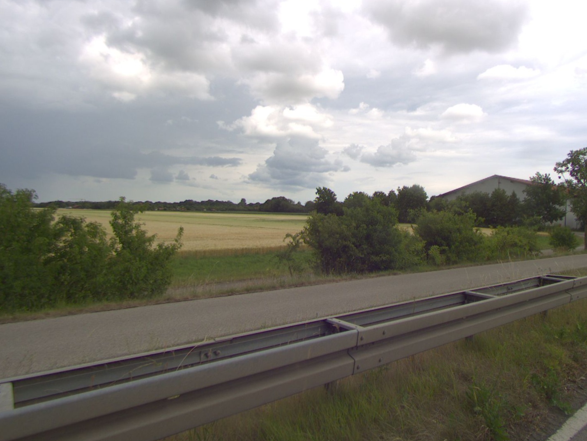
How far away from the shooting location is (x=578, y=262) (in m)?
15.0

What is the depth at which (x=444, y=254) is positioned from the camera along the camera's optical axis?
593 inches

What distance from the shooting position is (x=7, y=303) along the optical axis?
726 cm

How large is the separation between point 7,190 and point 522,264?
15.3m

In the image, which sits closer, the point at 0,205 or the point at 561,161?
the point at 0,205

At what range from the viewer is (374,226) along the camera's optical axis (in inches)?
506

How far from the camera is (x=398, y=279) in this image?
10.3 m

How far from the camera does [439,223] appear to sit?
15.3m

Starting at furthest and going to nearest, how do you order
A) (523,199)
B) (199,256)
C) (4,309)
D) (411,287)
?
(523,199) → (199,256) → (411,287) → (4,309)

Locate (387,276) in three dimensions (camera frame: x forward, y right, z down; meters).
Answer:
(10.90, 2.56, 1.47)

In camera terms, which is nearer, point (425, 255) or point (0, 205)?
point (0, 205)

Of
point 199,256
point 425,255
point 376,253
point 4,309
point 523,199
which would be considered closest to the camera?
point 4,309

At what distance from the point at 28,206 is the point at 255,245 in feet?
58.2

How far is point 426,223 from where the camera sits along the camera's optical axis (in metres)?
15.7

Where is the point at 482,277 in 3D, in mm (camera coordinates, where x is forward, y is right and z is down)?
(10746, 5179, 1494)

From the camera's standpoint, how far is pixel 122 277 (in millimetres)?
8407

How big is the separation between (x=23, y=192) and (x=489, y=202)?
67153 mm

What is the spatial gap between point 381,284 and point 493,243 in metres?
9.27

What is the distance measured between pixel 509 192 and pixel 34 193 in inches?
3251

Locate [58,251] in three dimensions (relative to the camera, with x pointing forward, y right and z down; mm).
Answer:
(8560, -4655, 603)

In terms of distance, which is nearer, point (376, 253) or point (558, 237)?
point (376, 253)

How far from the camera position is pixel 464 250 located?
620 inches

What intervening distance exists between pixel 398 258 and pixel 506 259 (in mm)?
6350
